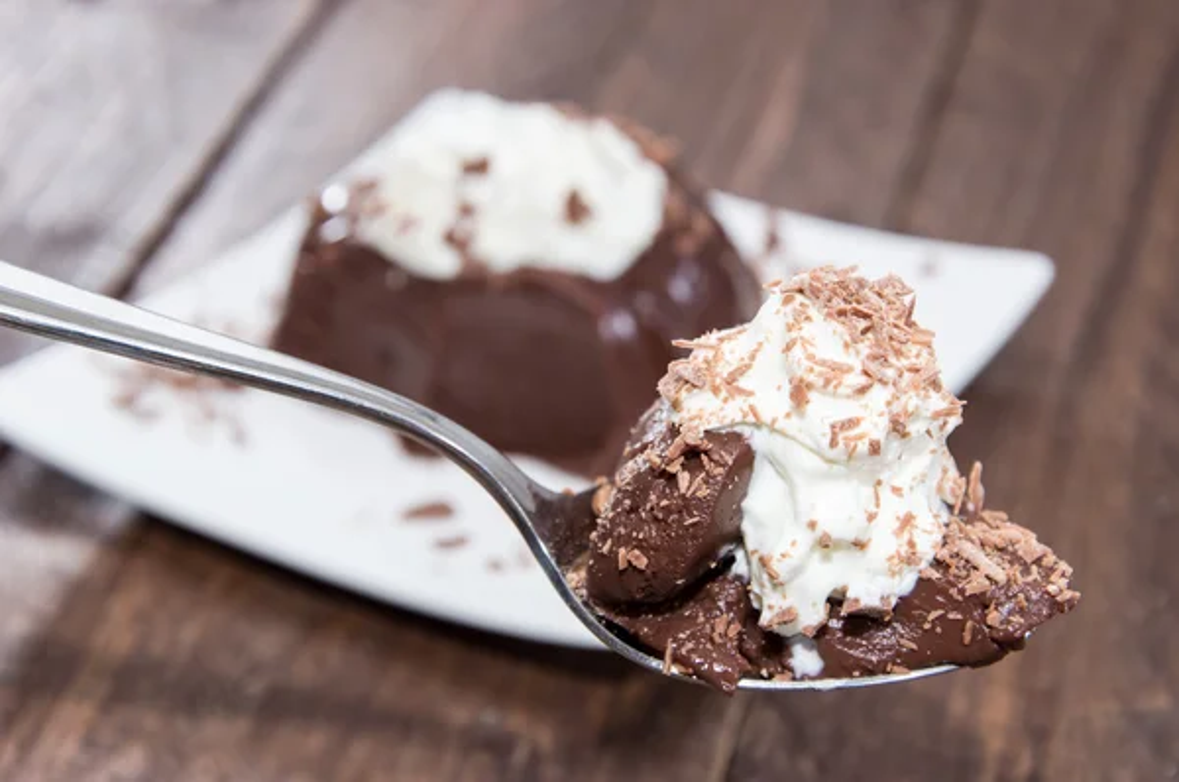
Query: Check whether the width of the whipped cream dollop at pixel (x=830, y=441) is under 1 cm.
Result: Nope.
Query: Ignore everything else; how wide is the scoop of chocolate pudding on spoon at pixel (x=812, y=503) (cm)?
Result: Maybe 4.9 cm.
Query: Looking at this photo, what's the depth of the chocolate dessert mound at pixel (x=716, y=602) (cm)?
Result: The depth is 19.4 cm.
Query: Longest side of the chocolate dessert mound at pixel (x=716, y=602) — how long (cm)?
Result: I'd put the chocolate dessert mound at pixel (x=716, y=602) at 5.1 cm.
